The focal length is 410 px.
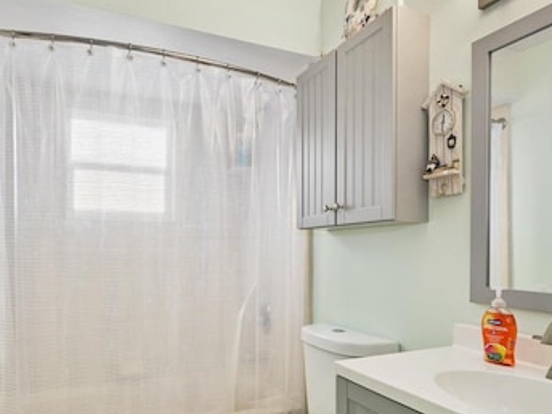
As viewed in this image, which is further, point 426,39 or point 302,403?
point 302,403

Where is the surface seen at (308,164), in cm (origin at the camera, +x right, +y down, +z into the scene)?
(14, -18, 193)

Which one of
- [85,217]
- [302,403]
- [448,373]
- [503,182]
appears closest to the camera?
[448,373]

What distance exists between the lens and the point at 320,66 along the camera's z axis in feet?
6.18

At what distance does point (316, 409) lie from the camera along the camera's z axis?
1.63 m

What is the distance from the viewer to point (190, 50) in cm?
206

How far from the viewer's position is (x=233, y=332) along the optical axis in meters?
1.81

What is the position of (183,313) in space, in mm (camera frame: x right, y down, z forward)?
(-413, 474, 1715)

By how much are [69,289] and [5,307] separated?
0.75 ft

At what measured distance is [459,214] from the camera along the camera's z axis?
4.66ft

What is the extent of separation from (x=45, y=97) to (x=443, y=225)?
1.56 metres

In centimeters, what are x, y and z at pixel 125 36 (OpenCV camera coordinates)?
(-71, -78, 193)

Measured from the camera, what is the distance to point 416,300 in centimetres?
153

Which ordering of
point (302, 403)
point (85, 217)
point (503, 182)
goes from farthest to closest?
point (302, 403)
point (85, 217)
point (503, 182)

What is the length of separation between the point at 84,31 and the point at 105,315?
1281 mm

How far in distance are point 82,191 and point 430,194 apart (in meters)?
1.32

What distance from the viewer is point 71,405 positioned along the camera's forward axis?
1461 mm

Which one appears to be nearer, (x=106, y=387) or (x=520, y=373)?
(x=520, y=373)

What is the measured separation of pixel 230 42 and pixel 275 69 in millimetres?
379

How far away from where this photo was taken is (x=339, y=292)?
6.36ft

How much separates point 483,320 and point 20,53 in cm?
186

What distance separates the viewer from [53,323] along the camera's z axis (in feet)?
4.79

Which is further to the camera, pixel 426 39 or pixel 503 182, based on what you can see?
pixel 426 39
